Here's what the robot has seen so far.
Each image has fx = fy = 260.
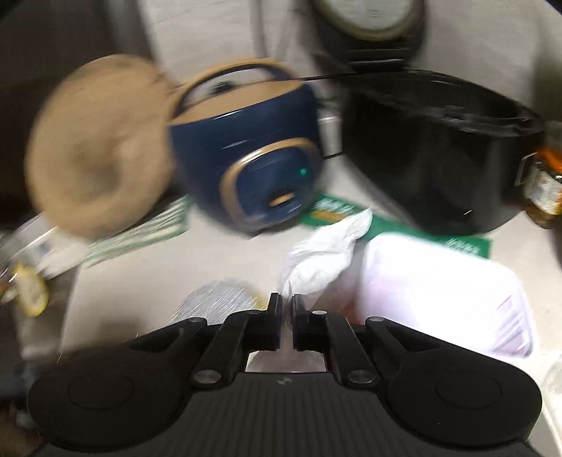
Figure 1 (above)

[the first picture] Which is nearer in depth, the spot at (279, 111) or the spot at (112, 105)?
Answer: the spot at (279, 111)
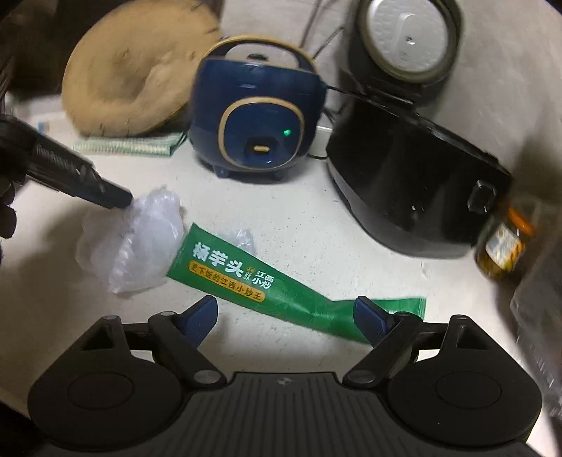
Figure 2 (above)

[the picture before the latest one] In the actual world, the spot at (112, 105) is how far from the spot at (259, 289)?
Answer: 37.4 centimeters
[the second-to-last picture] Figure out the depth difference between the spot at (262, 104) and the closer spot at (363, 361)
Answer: 17.4 centimeters
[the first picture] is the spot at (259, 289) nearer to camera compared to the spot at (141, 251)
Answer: yes
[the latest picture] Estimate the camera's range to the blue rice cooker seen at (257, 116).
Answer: 30.3 centimeters
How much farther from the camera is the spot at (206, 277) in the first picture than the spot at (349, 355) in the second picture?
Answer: 13.2 centimeters
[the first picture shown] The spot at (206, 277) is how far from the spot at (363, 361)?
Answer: 29.4 centimeters
